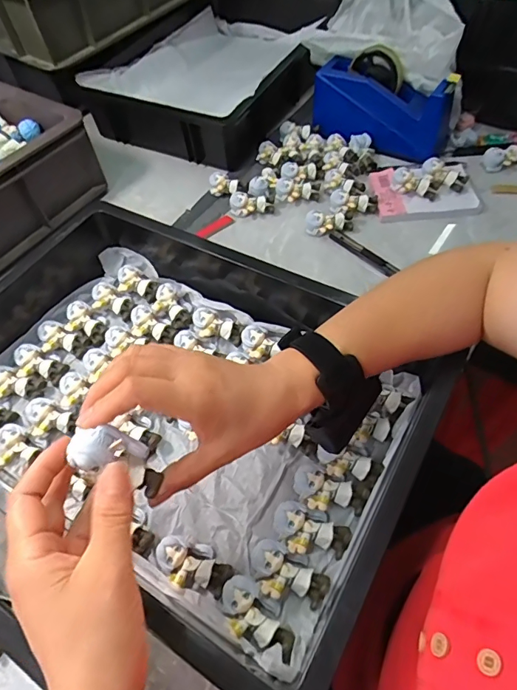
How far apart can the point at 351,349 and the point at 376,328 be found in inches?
0.93

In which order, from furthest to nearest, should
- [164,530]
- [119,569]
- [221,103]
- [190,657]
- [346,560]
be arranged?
1. [221,103]
2. [164,530]
3. [346,560]
4. [190,657]
5. [119,569]

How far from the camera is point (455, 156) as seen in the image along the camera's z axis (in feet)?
1.85

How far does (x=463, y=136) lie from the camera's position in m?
0.57

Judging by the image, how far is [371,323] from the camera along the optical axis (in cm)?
32.3

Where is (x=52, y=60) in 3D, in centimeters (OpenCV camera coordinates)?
(-28.7, -39.7, 61.9)

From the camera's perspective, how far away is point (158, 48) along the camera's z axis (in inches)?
28.81

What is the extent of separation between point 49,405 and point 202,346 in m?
0.16

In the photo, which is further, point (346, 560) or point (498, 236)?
point (498, 236)

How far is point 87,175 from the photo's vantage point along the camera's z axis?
616 mm

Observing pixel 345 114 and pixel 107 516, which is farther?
pixel 345 114

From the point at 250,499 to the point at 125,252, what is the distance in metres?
0.33

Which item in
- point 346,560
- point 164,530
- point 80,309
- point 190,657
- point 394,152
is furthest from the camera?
point 394,152

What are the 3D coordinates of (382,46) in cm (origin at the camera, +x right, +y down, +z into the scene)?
(14.6, -35.0, 52.0)

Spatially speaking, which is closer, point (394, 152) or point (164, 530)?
point (164, 530)

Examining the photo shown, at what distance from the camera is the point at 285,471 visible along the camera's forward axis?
1.353 feet

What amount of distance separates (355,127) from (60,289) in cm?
43.6

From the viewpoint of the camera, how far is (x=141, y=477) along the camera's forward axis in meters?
0.28

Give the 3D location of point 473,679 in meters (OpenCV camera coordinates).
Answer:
(0.106, 0.165, 0.218)

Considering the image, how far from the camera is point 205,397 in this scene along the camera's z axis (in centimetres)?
27.3

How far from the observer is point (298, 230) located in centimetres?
58.2

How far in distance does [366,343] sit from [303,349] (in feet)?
0.15

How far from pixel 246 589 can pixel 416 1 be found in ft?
2.07
